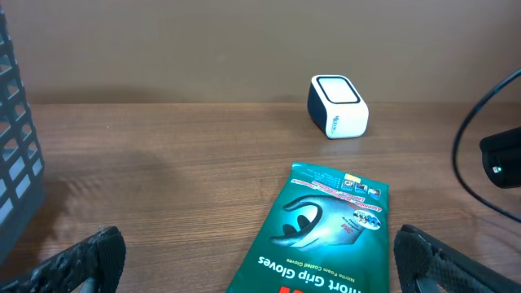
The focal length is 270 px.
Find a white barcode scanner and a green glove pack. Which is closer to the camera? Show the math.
White barcode scanner: at (337, 107), depth: about 47.9 cm
Green glove pack: at (319, 251), depth: about 25.9 cm
Depths: 25.9 < 47.9
Closer to the camera: green glove pack
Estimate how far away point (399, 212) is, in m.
0.347
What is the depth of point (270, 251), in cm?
26.4
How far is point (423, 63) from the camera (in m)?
0.646
